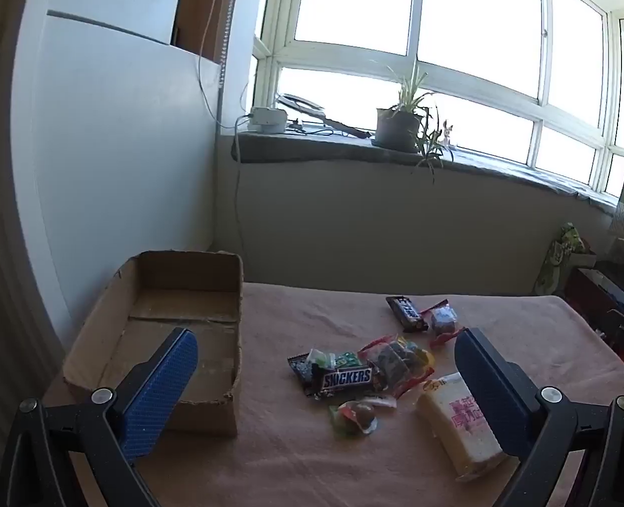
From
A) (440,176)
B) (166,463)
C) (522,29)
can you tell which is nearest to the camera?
(166,463)

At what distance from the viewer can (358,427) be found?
0.848ft

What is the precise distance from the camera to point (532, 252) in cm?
92.1

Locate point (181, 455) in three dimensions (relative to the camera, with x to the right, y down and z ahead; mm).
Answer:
(-118, 180, 213)

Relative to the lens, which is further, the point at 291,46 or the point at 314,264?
the point at 291,46

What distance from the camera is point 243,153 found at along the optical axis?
0.806 metres

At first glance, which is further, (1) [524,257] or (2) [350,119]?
(2) [350,119]

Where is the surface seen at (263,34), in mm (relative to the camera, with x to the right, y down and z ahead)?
(-258, -1083, 1238)

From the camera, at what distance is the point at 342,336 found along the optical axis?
0.395 metres

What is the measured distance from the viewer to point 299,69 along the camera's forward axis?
137.6cm

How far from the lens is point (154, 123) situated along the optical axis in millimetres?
455

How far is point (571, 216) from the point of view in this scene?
85.0 centimetres

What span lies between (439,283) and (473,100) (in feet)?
3.751

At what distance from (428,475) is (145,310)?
0.394 m

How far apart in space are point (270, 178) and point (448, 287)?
678mm

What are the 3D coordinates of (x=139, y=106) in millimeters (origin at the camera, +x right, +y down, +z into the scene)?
(-279, -229, 393)

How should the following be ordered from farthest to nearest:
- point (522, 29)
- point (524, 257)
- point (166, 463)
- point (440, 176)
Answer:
point (522, 29) → point (524, 257) → point (440, 176) → point (166, 463)

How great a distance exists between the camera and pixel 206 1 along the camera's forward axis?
1.947 feet

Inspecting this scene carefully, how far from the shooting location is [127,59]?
319 millimetres

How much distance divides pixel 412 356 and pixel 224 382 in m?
0.211

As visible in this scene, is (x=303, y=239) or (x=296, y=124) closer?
(x=303, y=239)

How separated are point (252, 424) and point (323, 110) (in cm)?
134.3

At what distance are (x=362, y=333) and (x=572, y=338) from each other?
1.266 ft
